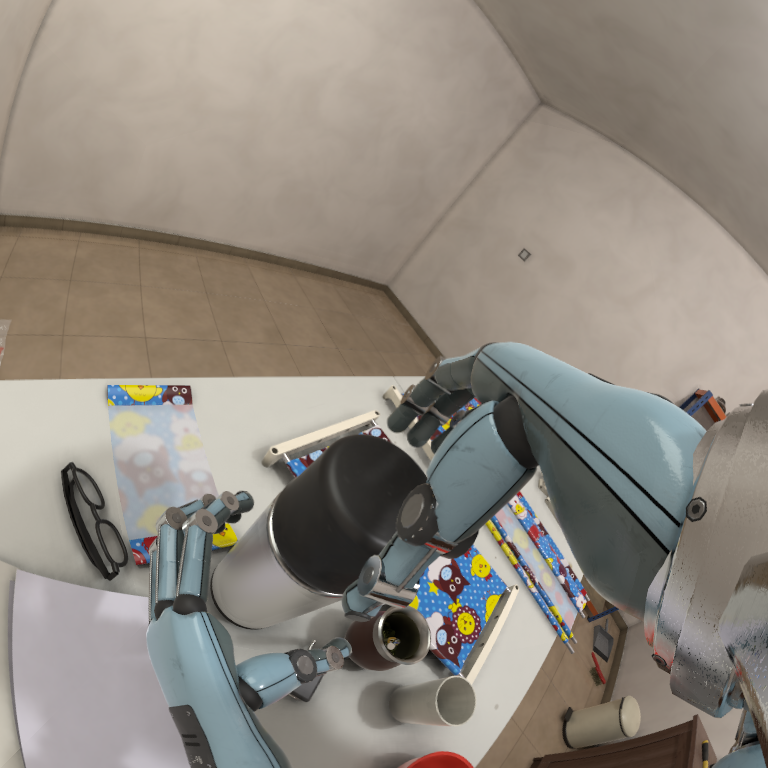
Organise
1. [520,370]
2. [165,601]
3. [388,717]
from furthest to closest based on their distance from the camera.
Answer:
[388,717]
[165,601]
[520,370]

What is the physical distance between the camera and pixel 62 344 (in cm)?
100.8

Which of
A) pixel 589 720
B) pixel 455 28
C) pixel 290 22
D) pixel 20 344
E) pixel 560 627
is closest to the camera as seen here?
pixel 560 627

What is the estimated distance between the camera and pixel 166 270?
170.3 centimetres

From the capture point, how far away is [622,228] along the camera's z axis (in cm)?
200.7

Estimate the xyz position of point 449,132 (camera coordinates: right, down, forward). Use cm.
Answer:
(51.4, -197.2, 224.2)

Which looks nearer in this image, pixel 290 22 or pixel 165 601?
pixel 165 601

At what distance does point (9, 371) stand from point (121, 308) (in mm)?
655

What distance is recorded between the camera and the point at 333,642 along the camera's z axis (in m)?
0.204

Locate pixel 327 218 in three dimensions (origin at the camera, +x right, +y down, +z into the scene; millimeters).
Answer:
(-427, -1251, 2440)

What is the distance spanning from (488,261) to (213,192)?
2174 millimetres

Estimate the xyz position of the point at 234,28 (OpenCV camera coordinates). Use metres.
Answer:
(-0.757, -1.800, 1.007)

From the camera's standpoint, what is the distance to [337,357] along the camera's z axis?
7.154 ft

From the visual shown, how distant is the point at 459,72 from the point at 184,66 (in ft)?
5.992

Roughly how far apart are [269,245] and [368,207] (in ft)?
2.729

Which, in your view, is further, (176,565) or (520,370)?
(176,565)

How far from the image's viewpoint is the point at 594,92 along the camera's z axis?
149.4 centimetres

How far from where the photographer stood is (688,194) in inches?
62.86

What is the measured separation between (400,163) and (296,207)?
0.865 m

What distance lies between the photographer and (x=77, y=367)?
1.012 m

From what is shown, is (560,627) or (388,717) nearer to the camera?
(388,717)

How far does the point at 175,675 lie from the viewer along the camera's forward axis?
0.111 m

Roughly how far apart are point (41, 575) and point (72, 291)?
5.345 feet
